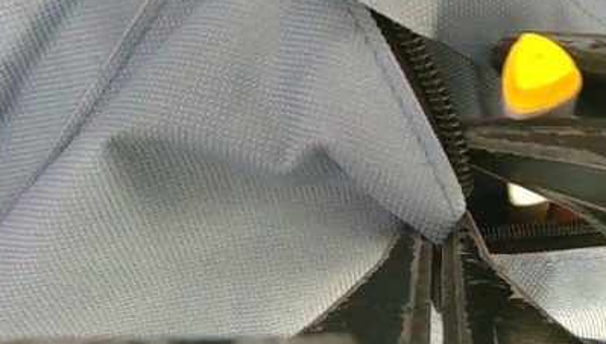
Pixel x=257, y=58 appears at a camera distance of 129 millimeters.
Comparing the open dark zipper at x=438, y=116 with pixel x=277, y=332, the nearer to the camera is the open dark zipper at x=438, y=116.
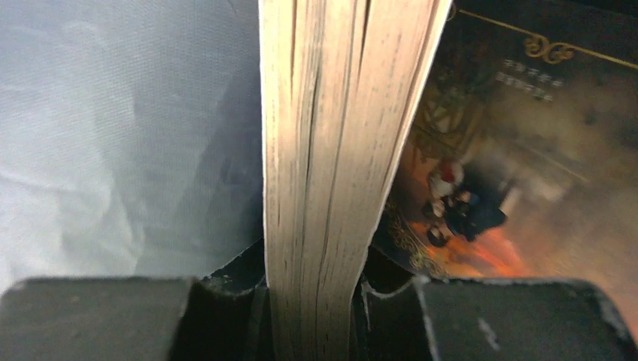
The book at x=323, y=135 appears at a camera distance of 62 millimeters.
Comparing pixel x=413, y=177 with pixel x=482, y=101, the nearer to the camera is pixel x=482, y=101.
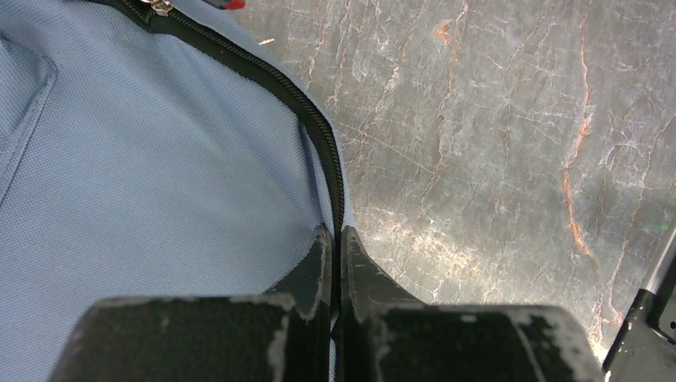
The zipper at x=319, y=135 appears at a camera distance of 166 millimeters.
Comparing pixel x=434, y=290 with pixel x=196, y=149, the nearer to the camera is pixel x=196, y=149.
